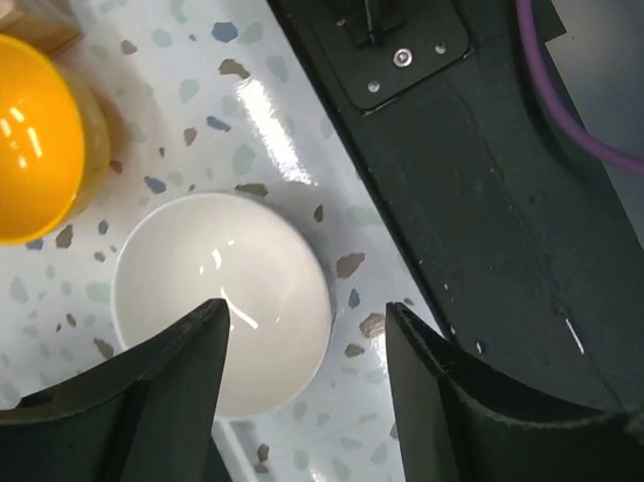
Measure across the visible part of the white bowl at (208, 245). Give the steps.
Actual size ≈ 11.6 cm
Opposite edges: (132, 231), (318, 366)
Size in pixels = √((318 − 132)² + (366 − 231)²) = 230 px
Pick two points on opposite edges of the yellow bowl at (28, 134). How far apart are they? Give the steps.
Actual size ≈ 10.1 cm
Opposite edges: (29, 46), (29, 239)
Size in pixels = 239 − 46 = 193 px
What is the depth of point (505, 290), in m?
0.259
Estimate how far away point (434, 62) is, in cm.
24.0
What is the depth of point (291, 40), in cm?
26.2
